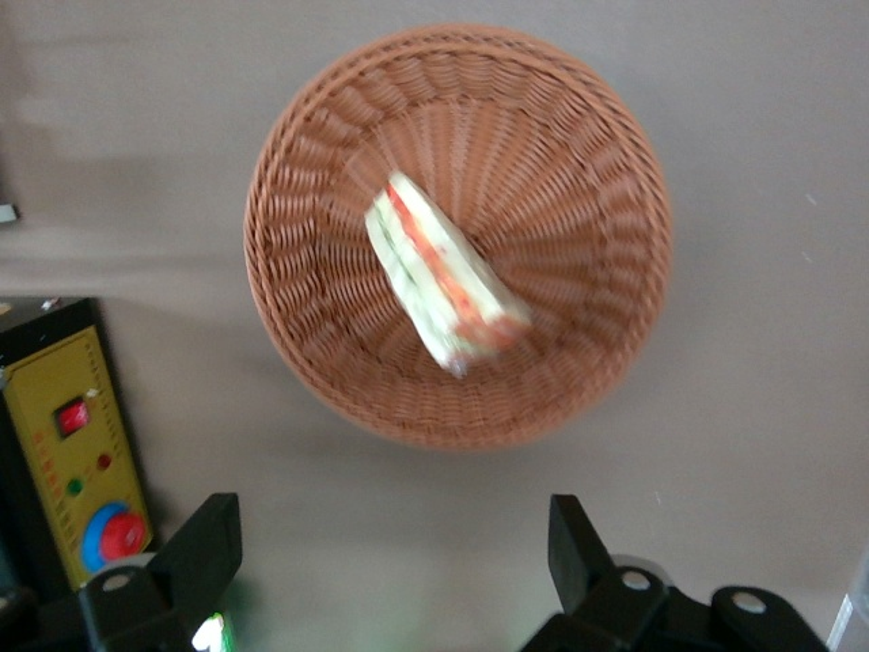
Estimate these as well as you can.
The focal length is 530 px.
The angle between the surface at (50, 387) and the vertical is 1°.
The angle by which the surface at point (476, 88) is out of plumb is 31°.
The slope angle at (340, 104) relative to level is 56°.
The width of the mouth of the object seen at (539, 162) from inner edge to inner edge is 27 cm.
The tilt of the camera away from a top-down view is 21°.
